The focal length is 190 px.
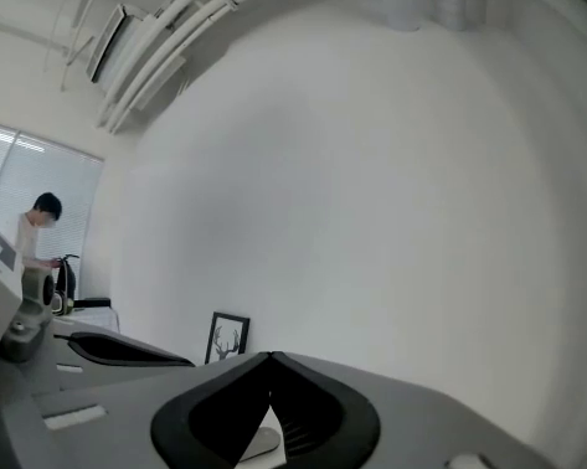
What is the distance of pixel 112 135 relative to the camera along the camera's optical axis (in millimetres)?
1539

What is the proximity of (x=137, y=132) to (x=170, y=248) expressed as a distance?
213.4 cm

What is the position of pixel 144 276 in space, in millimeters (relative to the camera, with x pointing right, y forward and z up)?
(-886, 896, -228)

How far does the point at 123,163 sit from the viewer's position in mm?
1640

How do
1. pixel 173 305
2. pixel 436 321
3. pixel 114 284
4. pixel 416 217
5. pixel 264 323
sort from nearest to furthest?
pixel 436 321 < pixel 416 217 < pixel 264 323 < pixel 173 305 < pixel 114 284

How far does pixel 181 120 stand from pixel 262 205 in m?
1.113

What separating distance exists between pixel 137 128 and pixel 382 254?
9.447 feet

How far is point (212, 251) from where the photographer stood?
65.5cm

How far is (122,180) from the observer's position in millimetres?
1623

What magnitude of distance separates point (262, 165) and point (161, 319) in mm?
851

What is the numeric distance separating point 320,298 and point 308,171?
0.356 m

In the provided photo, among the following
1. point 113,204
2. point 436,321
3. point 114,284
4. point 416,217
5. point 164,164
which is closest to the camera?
point 436,321

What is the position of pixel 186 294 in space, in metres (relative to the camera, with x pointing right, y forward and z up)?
(-0.442, 0.675, -0.244)

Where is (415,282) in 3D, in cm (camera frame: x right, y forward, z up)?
(26.5, 36.6, -9.5)

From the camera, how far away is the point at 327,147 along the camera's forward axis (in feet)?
1.766

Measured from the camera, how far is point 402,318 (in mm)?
357

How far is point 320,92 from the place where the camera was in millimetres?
596

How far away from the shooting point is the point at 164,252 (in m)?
0.825

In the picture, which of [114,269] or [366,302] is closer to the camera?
[366,302]

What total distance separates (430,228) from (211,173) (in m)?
0.805

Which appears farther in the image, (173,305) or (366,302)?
(173,305)

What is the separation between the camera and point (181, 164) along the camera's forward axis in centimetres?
93.3

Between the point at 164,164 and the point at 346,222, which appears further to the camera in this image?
the point at 164,164
